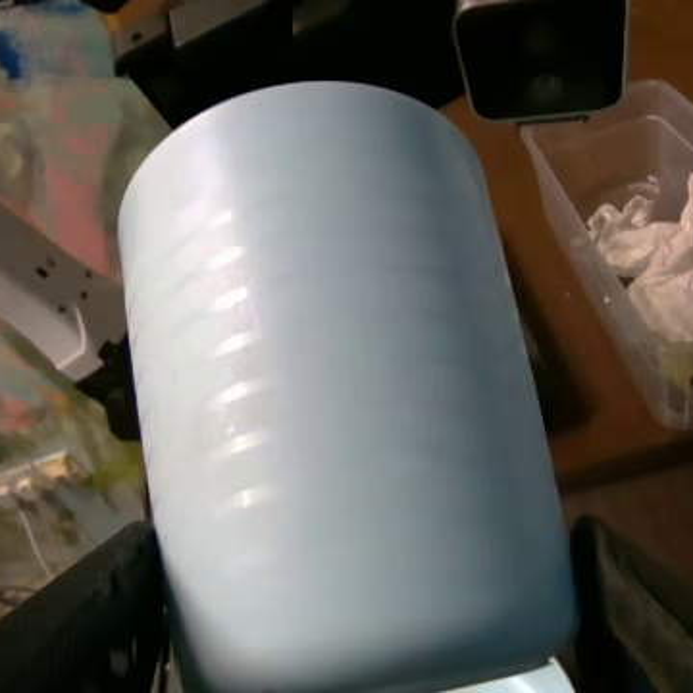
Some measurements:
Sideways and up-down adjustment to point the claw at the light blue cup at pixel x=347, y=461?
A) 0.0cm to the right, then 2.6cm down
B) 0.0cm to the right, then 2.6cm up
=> B
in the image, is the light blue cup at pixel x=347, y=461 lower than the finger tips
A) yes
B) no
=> B
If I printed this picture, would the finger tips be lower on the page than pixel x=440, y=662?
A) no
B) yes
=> A
